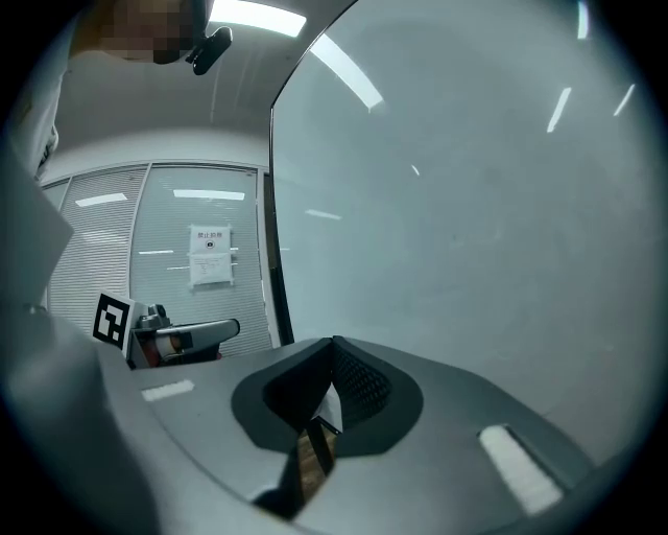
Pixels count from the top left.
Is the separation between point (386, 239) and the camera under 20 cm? Yes.
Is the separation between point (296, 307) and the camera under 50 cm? Yes.
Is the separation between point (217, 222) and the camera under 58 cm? No.
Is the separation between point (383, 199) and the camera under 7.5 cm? No.
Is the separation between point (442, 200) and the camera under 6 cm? No.
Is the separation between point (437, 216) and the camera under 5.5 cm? No.
